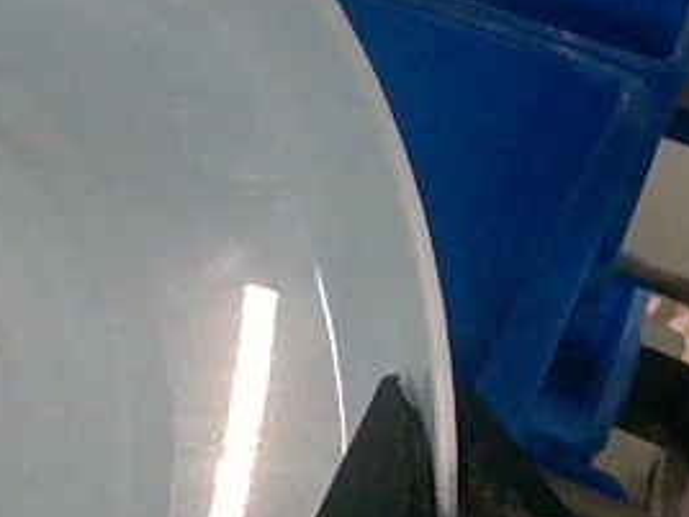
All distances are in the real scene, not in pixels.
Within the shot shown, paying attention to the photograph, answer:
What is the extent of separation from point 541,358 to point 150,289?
0.203m

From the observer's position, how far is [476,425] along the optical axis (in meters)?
0.087

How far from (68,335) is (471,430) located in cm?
5.1

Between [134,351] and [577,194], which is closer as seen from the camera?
[134,351]

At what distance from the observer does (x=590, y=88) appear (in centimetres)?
46.5

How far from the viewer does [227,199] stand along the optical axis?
0.359 feet

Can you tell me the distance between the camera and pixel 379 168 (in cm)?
9.4

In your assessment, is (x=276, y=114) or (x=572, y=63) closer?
(x=276, y=114)

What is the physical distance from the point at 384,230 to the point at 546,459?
0.818 metres

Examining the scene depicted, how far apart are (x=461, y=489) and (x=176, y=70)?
0.180 ft

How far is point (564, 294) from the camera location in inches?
12.72

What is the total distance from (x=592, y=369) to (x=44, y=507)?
0.921 metres

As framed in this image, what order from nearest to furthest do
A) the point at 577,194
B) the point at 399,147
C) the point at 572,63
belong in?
the point at 399,147 < the point at 577,194 < the point at 572,63

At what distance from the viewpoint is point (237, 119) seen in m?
0.108

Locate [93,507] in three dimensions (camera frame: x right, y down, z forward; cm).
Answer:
(-2.7, 2.7, 11.2)

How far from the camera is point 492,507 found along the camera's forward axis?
3.13 inches

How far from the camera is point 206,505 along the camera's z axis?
0.108m

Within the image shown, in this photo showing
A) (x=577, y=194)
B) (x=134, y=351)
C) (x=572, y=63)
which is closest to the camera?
(x=134, y=351)

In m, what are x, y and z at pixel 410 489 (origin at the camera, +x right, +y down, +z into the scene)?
(0.005, 0.018, 0.081)

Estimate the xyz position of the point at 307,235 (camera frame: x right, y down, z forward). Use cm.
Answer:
(-0.4, -0.2, 10.5)

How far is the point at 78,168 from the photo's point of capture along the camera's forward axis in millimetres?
117

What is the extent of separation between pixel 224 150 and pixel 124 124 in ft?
0.044
